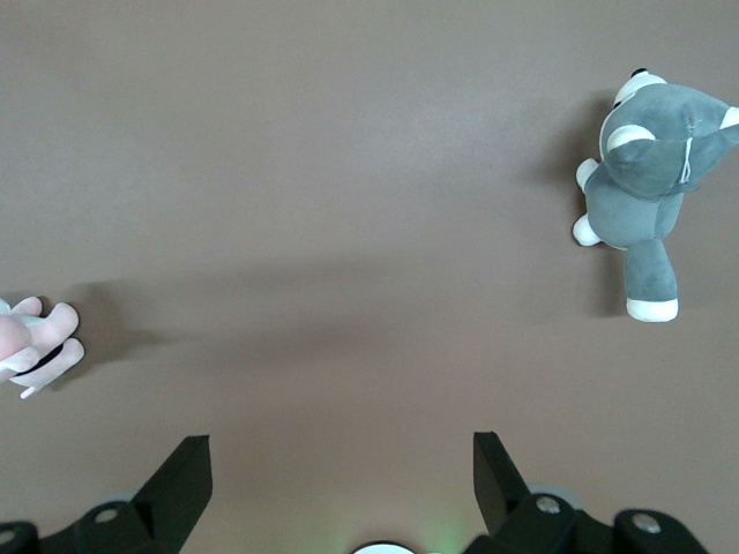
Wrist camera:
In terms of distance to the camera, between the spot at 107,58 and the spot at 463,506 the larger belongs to the spot at 463,506.
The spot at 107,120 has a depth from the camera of 58.9cm.
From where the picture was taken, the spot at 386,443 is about 66.4cm away.
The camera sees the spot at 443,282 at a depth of 61.4cm.
